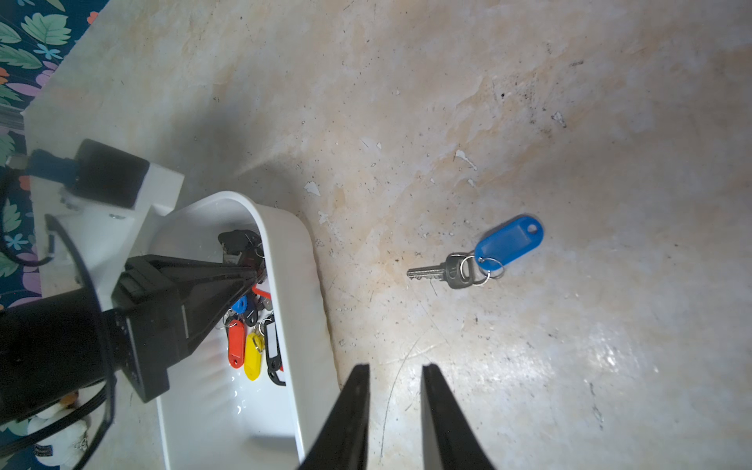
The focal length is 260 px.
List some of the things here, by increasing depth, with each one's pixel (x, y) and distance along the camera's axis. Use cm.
key with blue tag: [518, 237], 18.1 cm
black key tag: [272, 351], 25.8 cm
white plastic bin: [211, 416], 26.1 cm
yellow key tag: [255, 342], 26.6 cm

